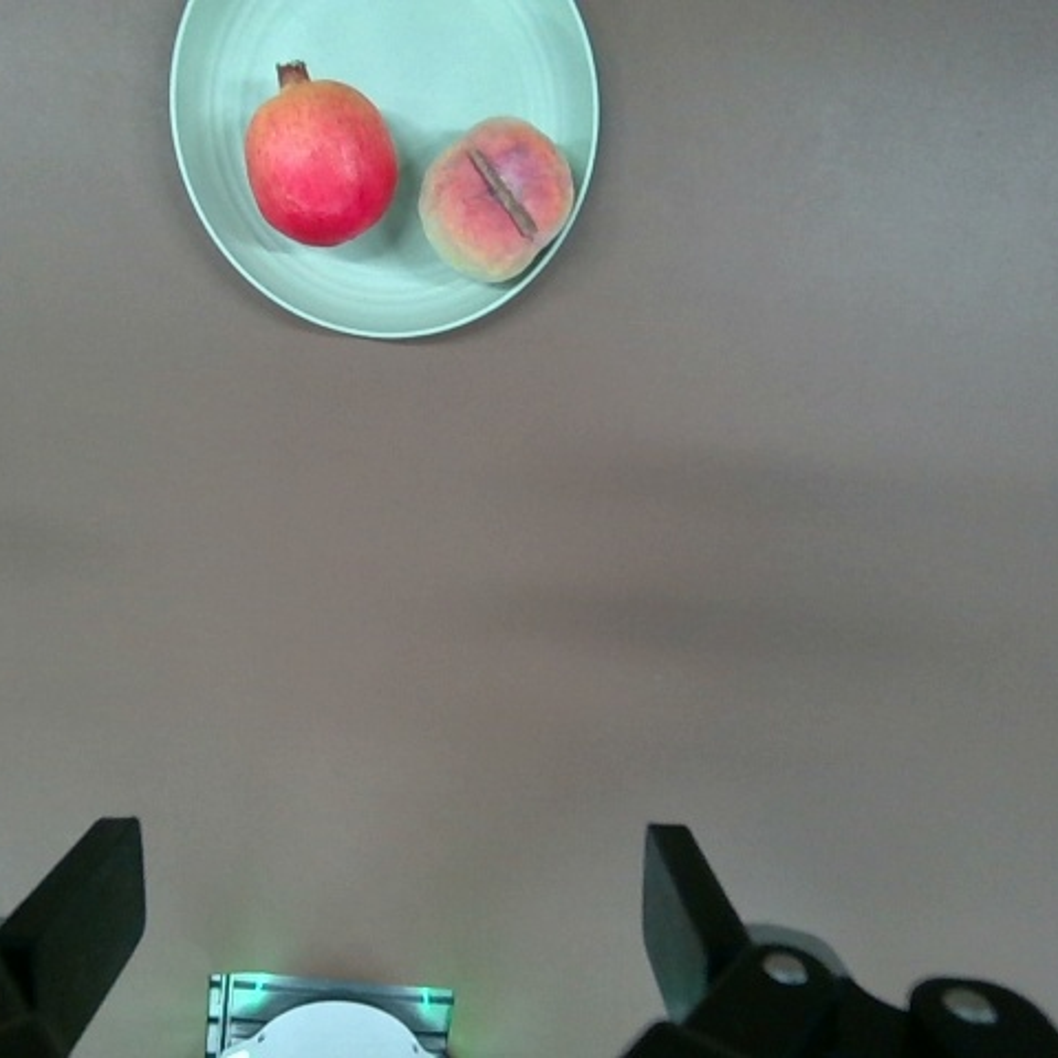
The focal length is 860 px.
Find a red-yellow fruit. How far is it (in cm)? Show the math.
Pixel: (322, 159)
Edges: (284, 234), (356, 90)
Span in pixels = √((356 - 284)² + (234 - 90)²) = 161 px
Physical span ≈ 7.7 cm
Depth = focal length · physical span / span in pixels = 860 · 7.7 / 161 = 41.1 cm
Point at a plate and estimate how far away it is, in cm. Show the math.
Pixel: (444, 65)
Edges: (181, 169), (591, 169)
Span in pixels = 591 - 181 = 410 px
Physical span ≈ 22.5 cm
Depth = focal length · physical span / span in pixels = 860 · 22.5 / 410 = 47.2 cm
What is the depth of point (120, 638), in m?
0.564
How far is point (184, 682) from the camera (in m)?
0.575
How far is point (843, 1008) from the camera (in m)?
0.100
